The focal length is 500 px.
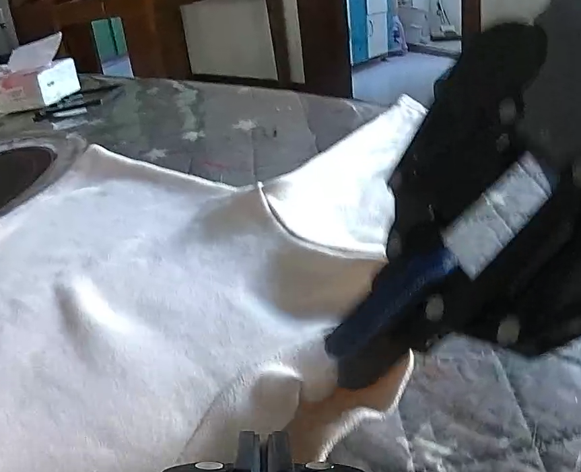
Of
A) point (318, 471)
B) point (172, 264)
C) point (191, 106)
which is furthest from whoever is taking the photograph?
point (191, 106)

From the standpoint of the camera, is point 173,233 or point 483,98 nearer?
point 483,98

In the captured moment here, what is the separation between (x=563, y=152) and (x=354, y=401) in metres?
0.11

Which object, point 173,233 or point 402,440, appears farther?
point 173,233

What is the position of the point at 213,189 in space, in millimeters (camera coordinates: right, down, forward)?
(-54, -34, 353)

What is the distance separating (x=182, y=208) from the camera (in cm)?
34.2

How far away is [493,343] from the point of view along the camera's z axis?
0.443 ft

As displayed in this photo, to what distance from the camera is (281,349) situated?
0.706ft

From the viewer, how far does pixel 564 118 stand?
14.0 cm

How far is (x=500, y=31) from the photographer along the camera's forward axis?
0.17 metres

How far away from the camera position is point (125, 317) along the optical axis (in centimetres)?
24.9

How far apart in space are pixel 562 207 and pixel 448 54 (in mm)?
3793

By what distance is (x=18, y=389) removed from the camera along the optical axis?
0.21 m

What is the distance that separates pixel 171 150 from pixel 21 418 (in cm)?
30.4

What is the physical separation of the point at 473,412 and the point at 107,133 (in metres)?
0.48

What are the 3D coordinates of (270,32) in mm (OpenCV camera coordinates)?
(-83, -1004, 2315)

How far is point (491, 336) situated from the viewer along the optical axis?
0.14m

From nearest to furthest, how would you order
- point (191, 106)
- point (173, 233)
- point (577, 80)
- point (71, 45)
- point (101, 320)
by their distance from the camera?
point (577, 80) < point (101, 320) < point (173, 233) < point (191, 106) < point (71, 45)

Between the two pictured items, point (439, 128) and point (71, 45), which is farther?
point (71, 45)

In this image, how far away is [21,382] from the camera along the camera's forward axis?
8.34 inches

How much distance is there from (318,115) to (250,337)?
320 millimetres

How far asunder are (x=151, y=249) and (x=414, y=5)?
4.09 meters

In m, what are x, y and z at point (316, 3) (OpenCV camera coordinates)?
(0.131, -1.118, 2.212)
